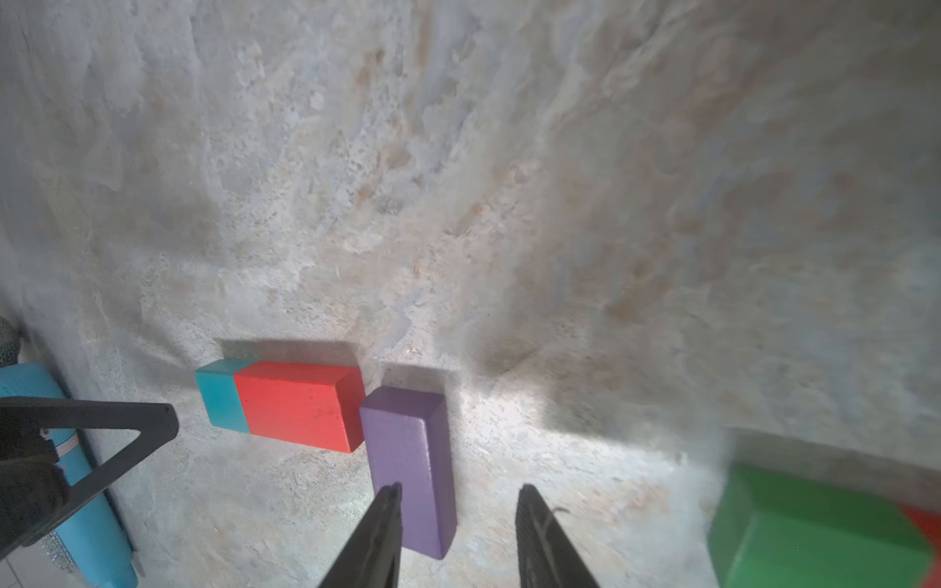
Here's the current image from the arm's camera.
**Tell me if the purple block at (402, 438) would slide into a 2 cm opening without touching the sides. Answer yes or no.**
no

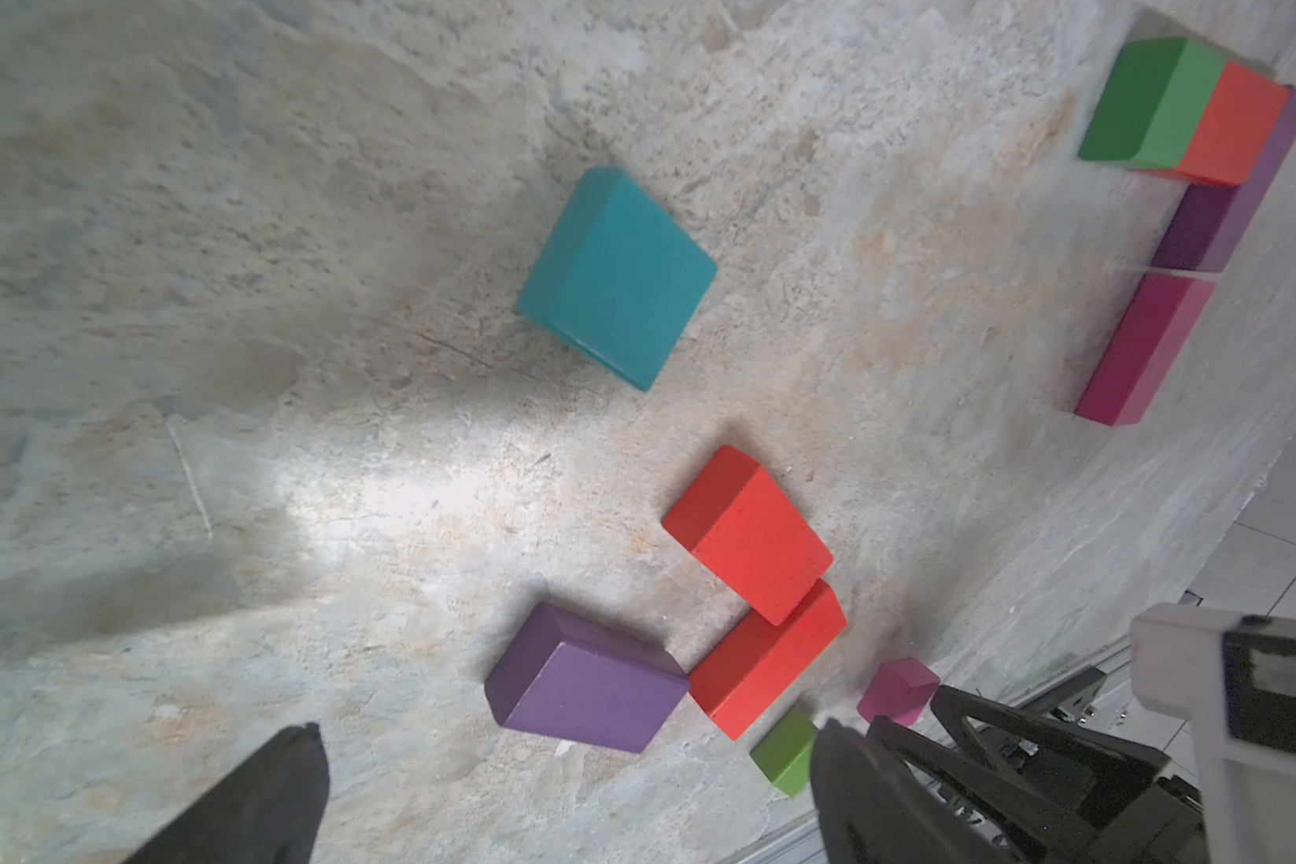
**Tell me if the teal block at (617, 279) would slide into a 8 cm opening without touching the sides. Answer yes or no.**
yes

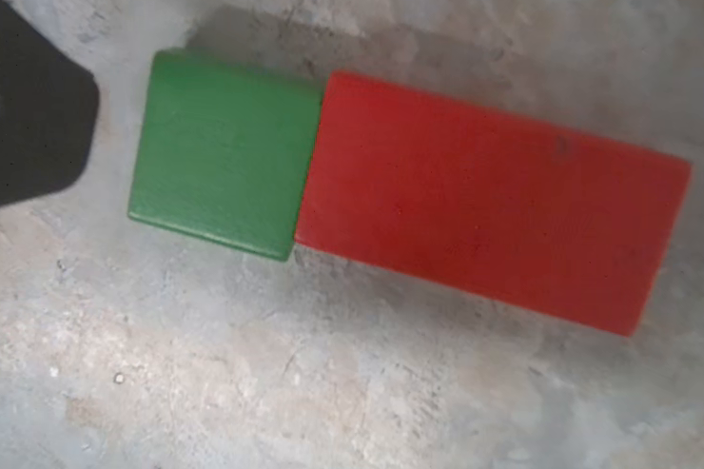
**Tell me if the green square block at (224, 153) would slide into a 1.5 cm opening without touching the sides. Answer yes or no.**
no

